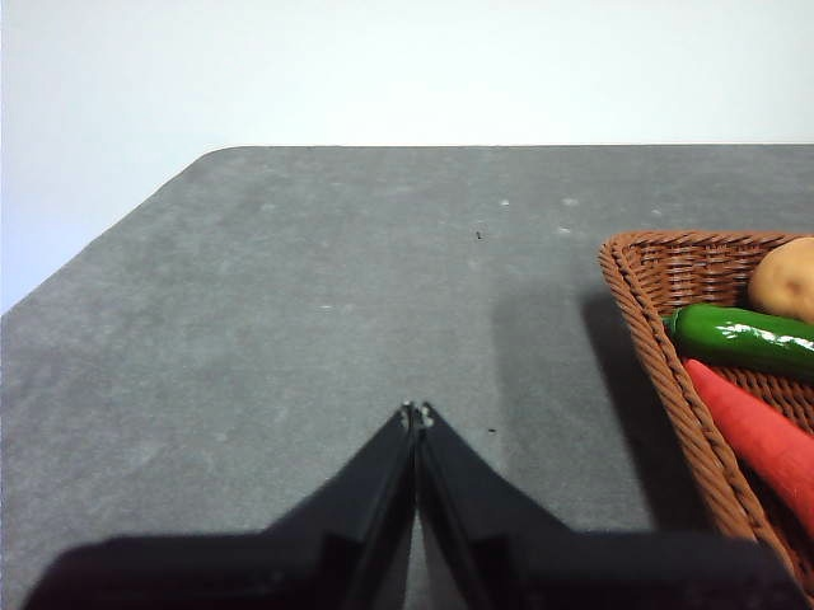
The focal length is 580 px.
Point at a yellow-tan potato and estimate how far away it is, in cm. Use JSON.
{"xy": [789, 278], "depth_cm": 32.2}
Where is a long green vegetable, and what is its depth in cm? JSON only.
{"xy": [744, 339], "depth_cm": 31.5}
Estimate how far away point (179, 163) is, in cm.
77.2
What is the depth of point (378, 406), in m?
0.325
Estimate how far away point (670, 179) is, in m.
0.618
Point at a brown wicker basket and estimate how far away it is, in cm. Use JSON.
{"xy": [667, 380], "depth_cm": 24.2}
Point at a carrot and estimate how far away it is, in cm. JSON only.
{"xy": [762, 439], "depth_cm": 24.5}
